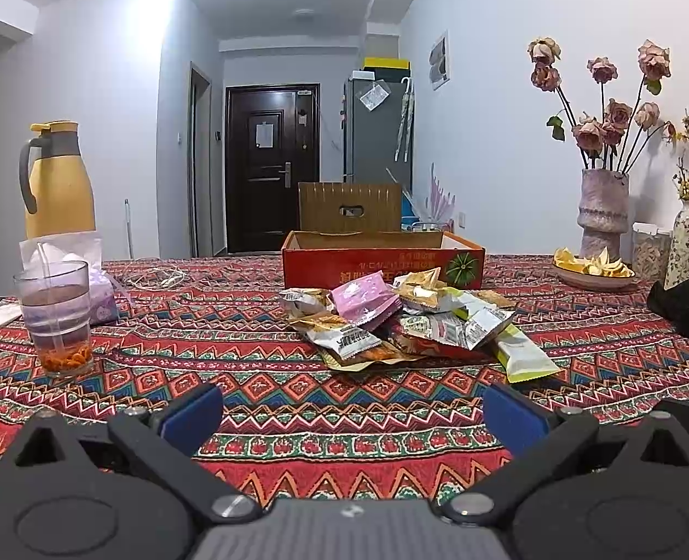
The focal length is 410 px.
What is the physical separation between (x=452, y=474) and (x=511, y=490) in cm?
19.6

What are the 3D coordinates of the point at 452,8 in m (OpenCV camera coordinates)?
(0.650, -1.673, 2.052)

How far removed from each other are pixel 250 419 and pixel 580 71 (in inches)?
52.12

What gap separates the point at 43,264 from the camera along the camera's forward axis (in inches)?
14.00

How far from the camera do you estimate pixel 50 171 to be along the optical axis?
54.0 cm

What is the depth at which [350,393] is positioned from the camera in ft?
1.118

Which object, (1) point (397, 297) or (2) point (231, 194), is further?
(2) point (231, 194)

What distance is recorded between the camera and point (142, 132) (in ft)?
8.620

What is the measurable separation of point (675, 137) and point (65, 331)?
3.738ft

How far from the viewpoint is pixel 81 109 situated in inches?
98.74

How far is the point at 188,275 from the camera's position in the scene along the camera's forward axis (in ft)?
2.478

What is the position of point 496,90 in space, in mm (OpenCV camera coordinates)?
(695, -876, 1651)

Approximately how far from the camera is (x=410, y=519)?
0.179 ft

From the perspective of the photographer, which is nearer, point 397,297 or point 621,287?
point 397,297

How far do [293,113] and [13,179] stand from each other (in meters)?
3.333

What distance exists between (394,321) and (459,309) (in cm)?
8.4

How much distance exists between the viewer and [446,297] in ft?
1.468

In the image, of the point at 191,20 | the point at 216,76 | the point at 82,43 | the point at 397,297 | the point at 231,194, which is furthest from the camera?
the point at 231,194

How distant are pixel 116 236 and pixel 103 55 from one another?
1.465 meters

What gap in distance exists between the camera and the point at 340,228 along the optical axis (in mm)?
1524

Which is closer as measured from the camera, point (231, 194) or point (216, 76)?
point (216, 76)

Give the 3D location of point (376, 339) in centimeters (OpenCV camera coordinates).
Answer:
(3.3, 6.1, 41.3)

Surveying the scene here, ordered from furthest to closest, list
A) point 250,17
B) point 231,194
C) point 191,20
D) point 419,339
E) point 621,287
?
point 231,194, point 250,17, point 191,20, point 621,287, point 419,339
